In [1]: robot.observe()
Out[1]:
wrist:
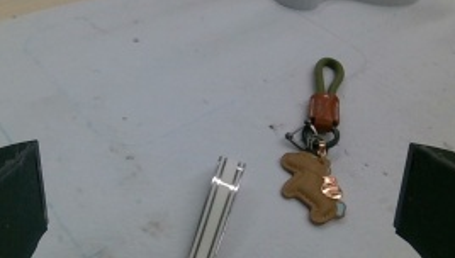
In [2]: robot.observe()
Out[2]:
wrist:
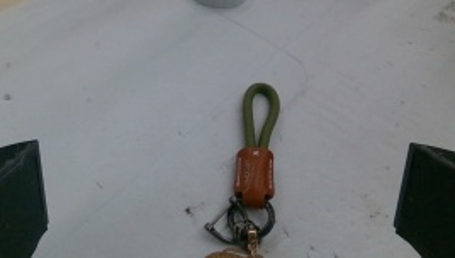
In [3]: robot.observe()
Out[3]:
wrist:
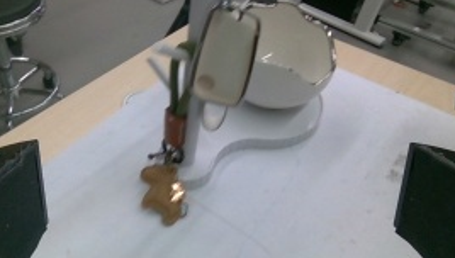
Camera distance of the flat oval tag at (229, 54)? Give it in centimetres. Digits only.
25.0
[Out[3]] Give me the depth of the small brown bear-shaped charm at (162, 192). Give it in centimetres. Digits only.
33.1
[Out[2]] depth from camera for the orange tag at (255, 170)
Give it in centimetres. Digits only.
23.1
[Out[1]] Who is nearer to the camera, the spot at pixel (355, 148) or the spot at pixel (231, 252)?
spot at pixel (231, 252)
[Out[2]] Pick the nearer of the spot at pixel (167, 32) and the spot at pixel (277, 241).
spot at pixel (277, 241)
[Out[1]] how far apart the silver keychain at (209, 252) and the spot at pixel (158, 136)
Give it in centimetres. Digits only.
9.7
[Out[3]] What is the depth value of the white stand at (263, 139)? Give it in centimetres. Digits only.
40.4
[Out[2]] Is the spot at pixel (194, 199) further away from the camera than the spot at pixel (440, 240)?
yes
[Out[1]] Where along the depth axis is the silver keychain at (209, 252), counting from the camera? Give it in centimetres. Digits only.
20.7
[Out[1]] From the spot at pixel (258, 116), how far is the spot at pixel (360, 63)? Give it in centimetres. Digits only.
14.7
